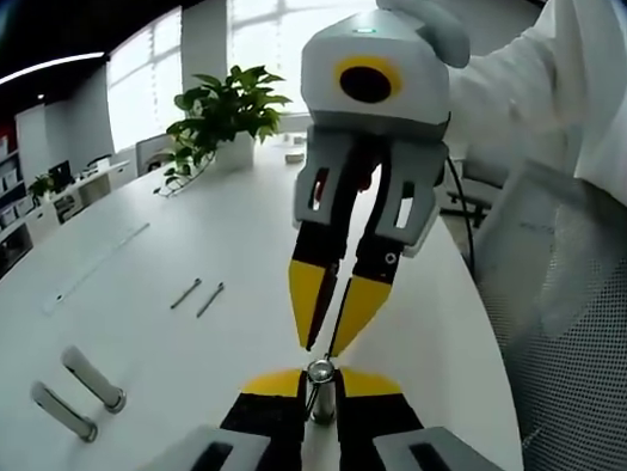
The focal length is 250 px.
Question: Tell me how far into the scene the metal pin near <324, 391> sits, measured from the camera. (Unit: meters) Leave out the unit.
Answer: 0.114

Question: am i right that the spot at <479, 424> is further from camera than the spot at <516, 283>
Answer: no

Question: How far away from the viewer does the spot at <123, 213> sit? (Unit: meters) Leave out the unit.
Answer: 0.561

